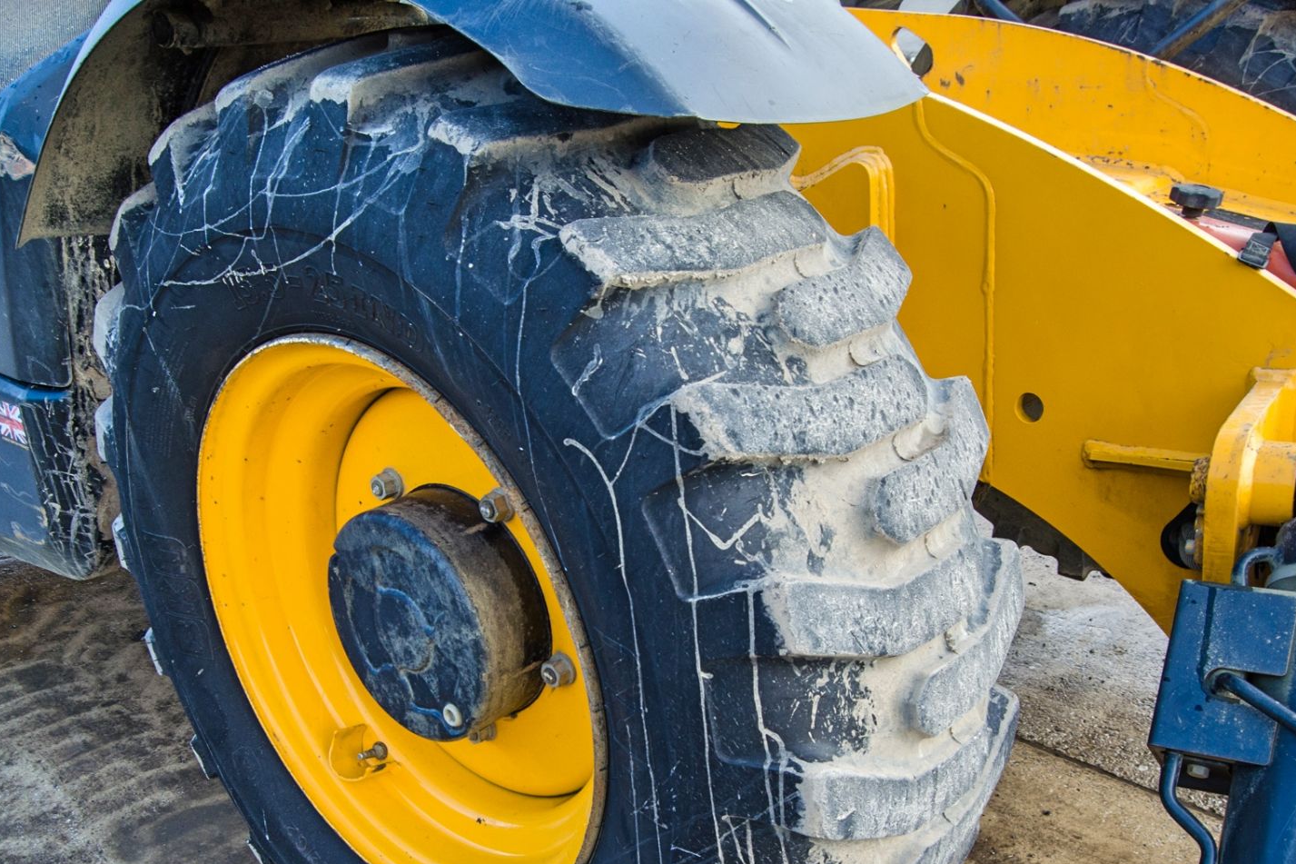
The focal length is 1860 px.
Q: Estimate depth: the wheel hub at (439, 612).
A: 6.6ft
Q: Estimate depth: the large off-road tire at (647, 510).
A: 5.6ft
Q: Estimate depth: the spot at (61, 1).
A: 8.3ft
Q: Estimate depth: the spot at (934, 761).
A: 5.9ft
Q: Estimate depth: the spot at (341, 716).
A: 7.8ft
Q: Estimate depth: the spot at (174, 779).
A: 10.2ft
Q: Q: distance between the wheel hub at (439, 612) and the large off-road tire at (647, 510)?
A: 1.3ft
